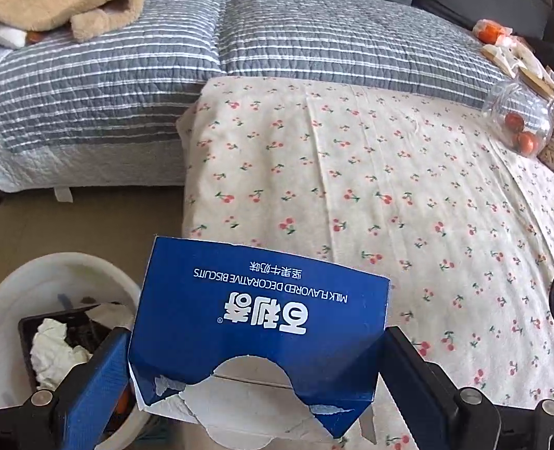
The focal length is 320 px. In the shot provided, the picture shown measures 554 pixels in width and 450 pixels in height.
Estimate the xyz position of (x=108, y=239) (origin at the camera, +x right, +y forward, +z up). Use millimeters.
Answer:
(-367, 627, -27)

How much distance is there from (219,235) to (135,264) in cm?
40.4

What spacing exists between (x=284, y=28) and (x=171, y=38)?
0.619 feet

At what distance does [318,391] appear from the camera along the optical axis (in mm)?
94

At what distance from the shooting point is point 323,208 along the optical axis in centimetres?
29.7

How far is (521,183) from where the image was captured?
371 millimetres

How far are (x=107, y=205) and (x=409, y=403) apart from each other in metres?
0.75

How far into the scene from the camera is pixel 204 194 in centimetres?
30.2

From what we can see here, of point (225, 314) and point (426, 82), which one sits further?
point (426, 82)

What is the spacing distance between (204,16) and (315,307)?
62.1 centimetres

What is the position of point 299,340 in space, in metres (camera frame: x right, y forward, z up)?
(0.008, 0.101, -0.038)

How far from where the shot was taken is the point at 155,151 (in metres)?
0.54

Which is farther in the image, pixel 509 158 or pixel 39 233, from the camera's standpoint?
pixel 39 233

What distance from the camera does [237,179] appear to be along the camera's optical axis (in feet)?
1.05

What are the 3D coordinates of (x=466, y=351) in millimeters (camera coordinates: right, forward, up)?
(163, 221, -103)

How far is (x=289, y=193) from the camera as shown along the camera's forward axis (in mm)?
305

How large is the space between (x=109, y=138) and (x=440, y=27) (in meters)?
0.83

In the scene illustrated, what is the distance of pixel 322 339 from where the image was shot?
10.2 centimetres

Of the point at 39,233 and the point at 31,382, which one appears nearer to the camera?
the point at 31,382

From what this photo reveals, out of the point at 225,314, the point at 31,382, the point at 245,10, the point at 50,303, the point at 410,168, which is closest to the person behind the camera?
the point at 225,314

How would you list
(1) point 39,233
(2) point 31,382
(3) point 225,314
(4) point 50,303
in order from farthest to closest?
1. (1) point 39,233
2. (4) point 50,303
3. (2) point 31,382
4. (3) point 225,314

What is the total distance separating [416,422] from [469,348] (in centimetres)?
20.0

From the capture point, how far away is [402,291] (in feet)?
0.83
